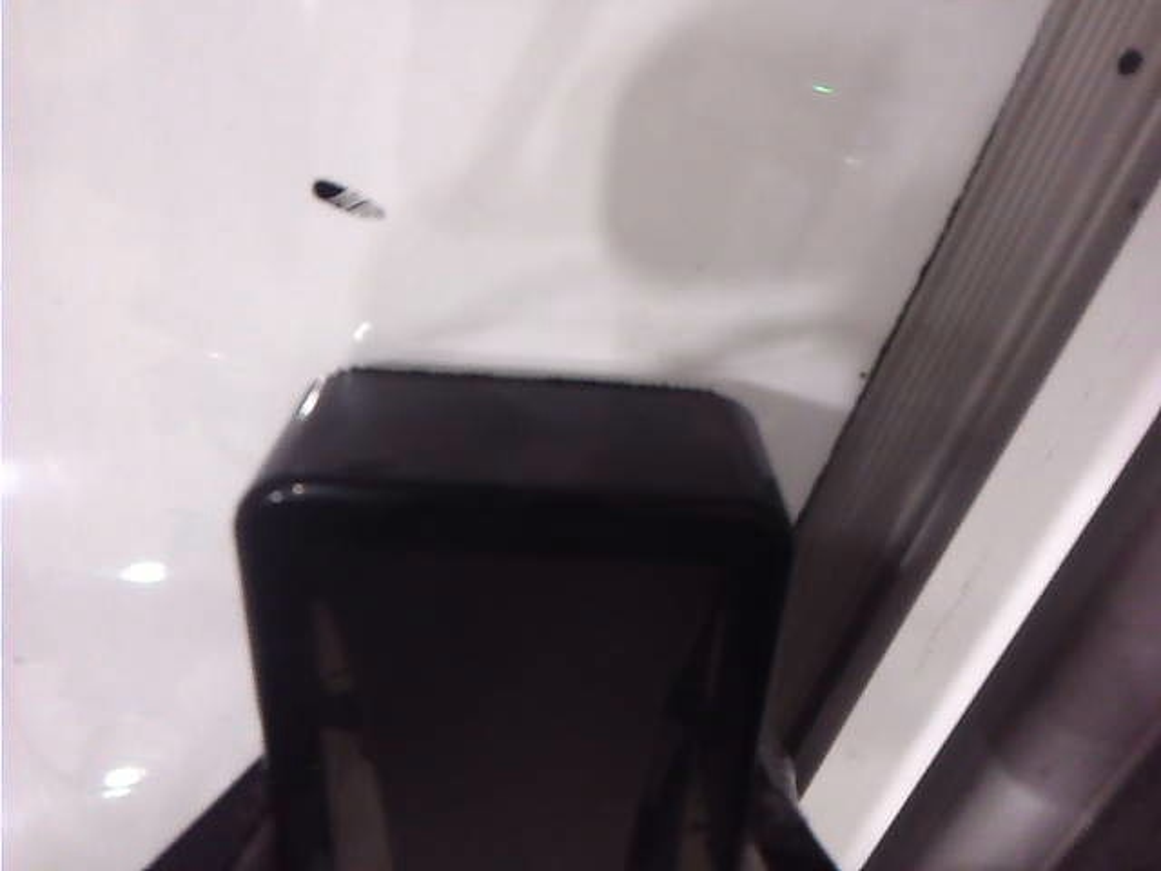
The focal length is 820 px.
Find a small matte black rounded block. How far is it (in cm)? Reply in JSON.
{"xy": [514, 581], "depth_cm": 7.8}
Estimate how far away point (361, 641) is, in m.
0.079
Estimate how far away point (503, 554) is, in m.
0.076
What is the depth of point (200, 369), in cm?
9.1
